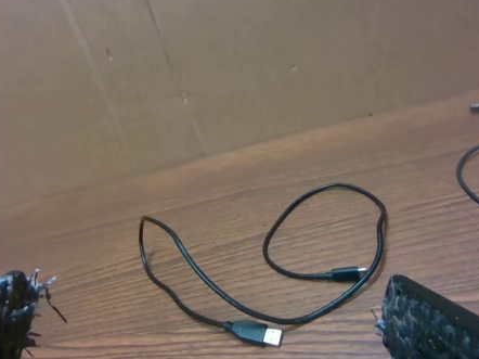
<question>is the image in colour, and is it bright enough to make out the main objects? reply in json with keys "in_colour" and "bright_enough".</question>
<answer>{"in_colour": true, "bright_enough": true}</answer>
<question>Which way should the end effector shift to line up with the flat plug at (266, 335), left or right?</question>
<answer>right</answer>
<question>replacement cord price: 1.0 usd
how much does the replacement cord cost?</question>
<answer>the replacement cord costs 1.0 usd.</answer>
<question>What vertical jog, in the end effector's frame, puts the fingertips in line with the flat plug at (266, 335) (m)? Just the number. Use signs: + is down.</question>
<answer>0.175</answer>
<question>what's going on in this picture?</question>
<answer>a black usb cable lies in loose curves on a brown wood-grain surface, with worn dark gripper fingers at the lower corners and a plain tan-grey surface behind.</answer>
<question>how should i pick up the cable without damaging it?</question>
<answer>grip it gently by one of its connector housings and lift slowly so the cord doesn't get yanked or sharply bent.</answer>
